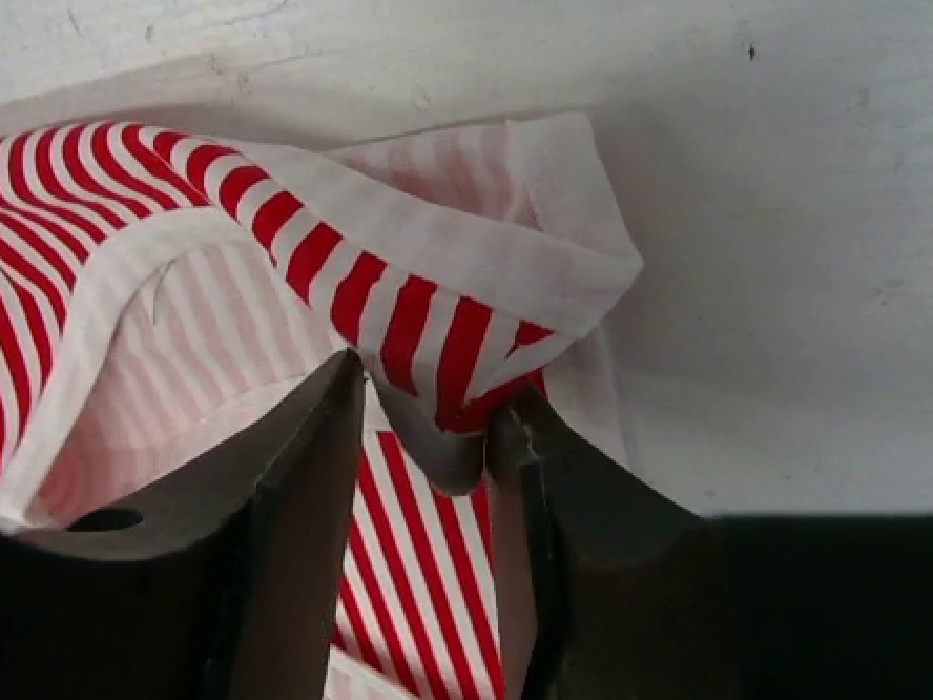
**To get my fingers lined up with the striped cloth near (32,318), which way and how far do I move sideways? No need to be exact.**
left by 0.10 m

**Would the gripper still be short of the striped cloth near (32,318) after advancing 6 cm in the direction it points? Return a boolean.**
false

